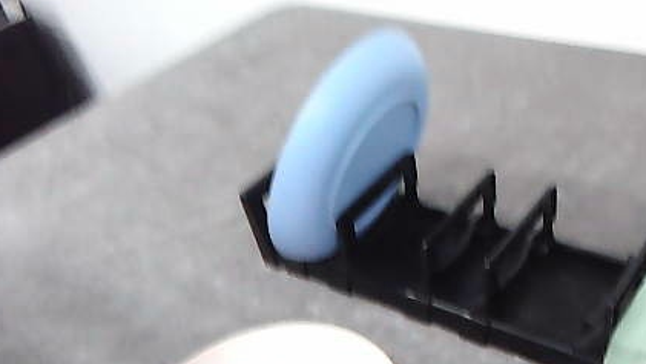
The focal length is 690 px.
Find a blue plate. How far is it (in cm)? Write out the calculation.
Pixel: (358, 122)
Edge pixels: (270, 236), (418, 49)
Size in pixels = √((418 − 270)² + (236 − 49)²) = 238 px
Real size ≈ 18.5 cm
Depth = focal length × real size / size in pixels = 690 × 18.5 / 238 = 53.6 cm
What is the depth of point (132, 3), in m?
1.419
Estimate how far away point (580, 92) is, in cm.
78.4
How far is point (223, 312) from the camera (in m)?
0.591
